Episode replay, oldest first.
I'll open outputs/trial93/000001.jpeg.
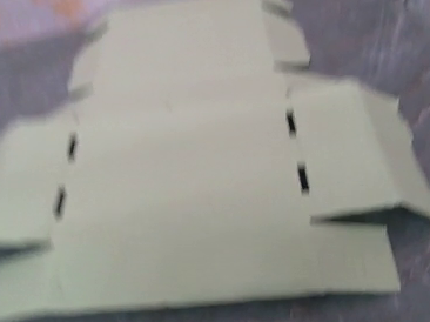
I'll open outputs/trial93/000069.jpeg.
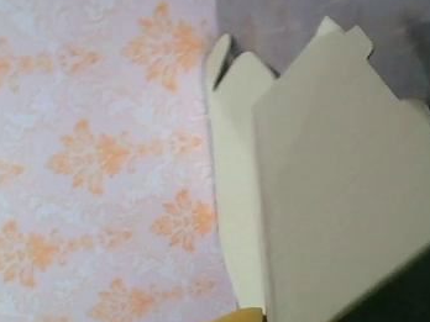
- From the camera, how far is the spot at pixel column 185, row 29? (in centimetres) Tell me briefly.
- 32.7 cm.
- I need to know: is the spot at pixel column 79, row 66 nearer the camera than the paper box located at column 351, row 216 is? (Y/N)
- N
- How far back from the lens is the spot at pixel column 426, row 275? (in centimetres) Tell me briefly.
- It's 13.6 cm away.
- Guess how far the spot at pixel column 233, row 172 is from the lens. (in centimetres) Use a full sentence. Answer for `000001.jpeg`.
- The camera is 27.8 cm from the spot at pixel column 233, row 172.
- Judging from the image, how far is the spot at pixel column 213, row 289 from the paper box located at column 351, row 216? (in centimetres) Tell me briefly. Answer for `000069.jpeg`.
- They're about 36.7 cm apart.
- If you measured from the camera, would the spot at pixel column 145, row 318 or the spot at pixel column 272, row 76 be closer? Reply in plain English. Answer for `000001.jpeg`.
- The spot at pixel column 145, row 318, by the look of it.
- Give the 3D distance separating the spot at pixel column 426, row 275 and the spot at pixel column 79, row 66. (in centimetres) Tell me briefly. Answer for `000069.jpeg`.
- About 25.8 cm apart.
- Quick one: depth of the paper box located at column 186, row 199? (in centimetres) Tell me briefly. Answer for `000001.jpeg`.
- 26.9 cm.
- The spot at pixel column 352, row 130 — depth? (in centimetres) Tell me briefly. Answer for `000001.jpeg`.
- I'd estimate 28.1 cm.
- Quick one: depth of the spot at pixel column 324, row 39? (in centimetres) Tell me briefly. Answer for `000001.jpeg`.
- Around 39.4 cm.
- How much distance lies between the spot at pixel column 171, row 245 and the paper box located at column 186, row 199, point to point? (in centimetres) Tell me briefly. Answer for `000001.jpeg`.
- The distance is about 3.0 cm.
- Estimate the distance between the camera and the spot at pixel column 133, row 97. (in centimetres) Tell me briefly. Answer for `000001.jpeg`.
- Looks like 34.1 cm.
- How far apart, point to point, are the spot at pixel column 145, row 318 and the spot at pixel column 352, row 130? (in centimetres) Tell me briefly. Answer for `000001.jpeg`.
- Around 16.3 cm.
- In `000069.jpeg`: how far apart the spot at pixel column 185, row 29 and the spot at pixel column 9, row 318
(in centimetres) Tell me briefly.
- I'd say 26.4 cm.
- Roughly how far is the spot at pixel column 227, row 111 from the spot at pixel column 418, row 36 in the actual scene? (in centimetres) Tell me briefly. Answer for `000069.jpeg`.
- 19.1 cm or so.
